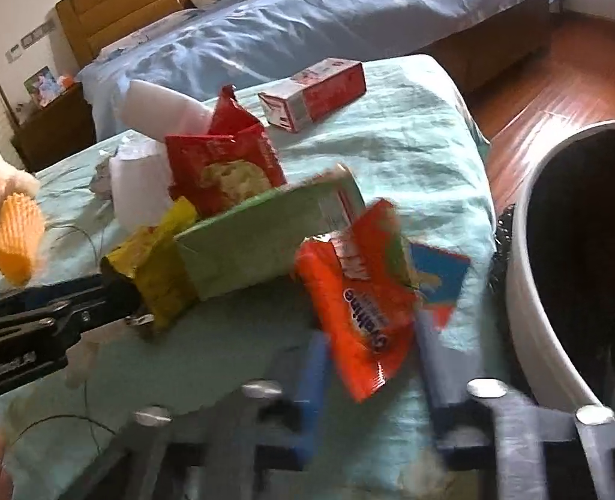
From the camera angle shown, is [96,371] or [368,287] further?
[96,371]

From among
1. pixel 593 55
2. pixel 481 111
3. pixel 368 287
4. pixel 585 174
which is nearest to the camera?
pixel 368 287

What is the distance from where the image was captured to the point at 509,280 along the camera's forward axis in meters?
0.121

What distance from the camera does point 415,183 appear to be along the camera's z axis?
20.7 cm

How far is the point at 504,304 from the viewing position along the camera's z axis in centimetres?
13.4

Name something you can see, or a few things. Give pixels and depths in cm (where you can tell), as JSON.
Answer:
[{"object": "orange foam net", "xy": [20, 239]}, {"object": "white bin", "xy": [542, 293]}, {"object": "orange wrapper", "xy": [368, 311], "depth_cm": 12.0}, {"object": "red bag", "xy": [224, 167], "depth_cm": 19.6}, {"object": "green box", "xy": [266, 245], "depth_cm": 15.3}, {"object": "red-and-white carton", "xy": [314, 98], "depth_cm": 28.6}]

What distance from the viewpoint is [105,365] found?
0.184 m

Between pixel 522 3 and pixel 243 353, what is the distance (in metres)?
1.535

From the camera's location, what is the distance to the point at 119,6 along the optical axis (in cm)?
184.0

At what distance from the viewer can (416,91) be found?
0.887ft

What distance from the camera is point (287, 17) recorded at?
63.2cm

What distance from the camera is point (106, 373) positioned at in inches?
7.09

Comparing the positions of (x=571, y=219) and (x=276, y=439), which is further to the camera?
(x=571, y=219)

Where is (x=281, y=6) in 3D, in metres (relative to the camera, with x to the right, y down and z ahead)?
(-0.072, -0.493, 0.642)

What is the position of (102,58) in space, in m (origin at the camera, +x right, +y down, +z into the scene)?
(-1.285, -1.086, 1.753)

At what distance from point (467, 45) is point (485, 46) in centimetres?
12.8

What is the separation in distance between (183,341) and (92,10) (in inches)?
103.82

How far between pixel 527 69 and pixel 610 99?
0.409 m
